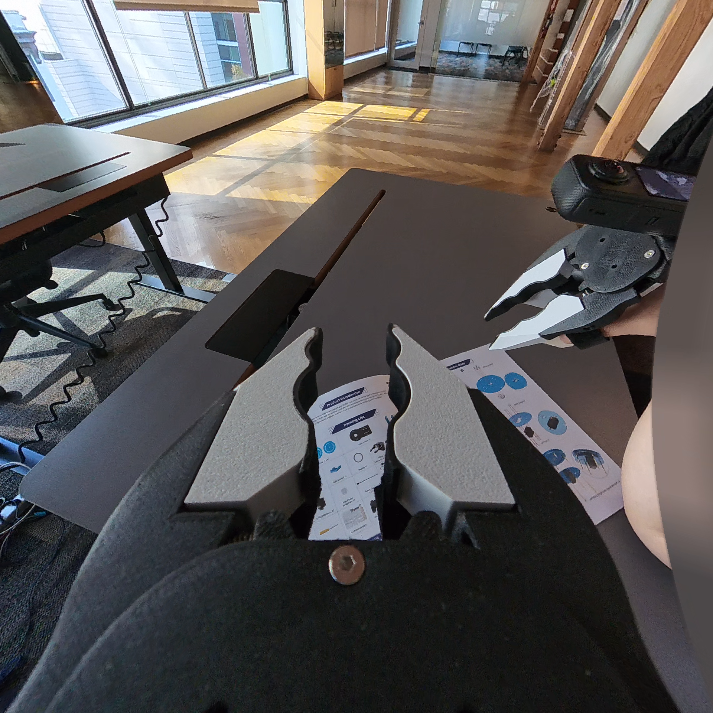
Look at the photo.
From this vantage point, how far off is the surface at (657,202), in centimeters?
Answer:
18.1 cm
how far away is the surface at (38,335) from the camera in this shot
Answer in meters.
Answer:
1.521 m
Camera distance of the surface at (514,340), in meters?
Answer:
0.304 m
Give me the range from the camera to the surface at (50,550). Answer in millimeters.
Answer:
944 mm
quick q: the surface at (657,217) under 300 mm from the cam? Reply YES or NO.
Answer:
YES
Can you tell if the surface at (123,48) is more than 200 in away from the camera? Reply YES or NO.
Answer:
NO
